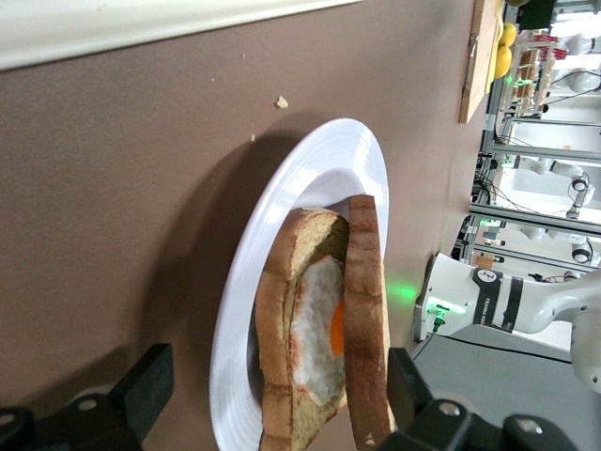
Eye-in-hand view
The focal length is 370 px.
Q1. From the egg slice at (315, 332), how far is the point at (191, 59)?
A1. The distance is about 147 millimeters.

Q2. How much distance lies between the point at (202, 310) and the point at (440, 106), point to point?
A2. It's about 540 millimeters.

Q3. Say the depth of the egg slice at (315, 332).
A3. 202 millimeters.

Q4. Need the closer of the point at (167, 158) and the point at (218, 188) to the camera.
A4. The point at (167, 158) is the nearer one.

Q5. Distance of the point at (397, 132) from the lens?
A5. 409 millimeters.

